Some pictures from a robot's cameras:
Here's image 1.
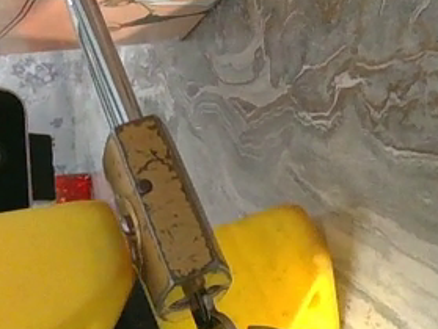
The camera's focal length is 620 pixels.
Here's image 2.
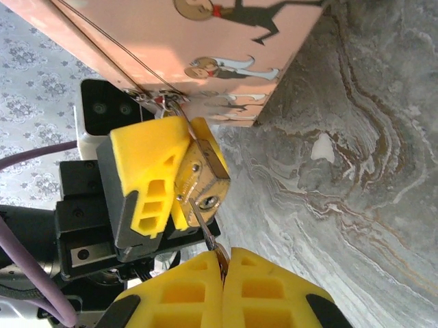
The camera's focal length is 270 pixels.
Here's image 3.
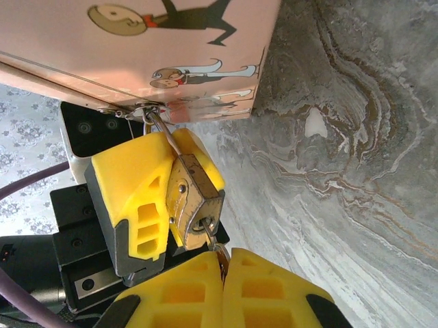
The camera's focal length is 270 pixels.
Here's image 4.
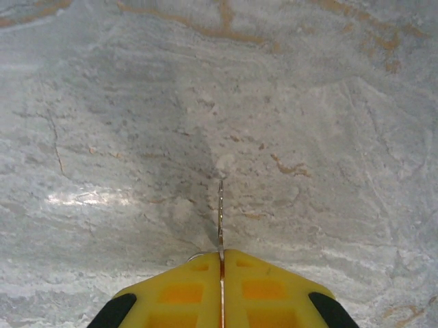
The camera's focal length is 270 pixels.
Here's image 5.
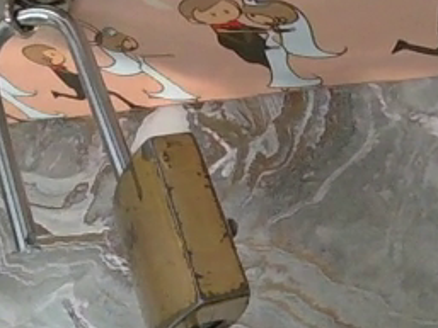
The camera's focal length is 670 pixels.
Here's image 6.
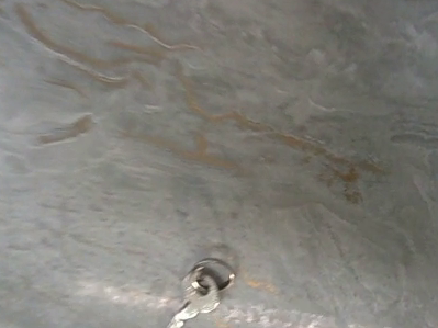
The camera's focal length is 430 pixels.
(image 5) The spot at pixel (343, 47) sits 14 cm from the camera.
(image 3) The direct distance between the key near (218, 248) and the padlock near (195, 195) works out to 2 cm.
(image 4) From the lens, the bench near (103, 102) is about 8 cm away.
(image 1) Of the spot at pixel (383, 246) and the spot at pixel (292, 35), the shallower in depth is the spot at pixel (383, 246).
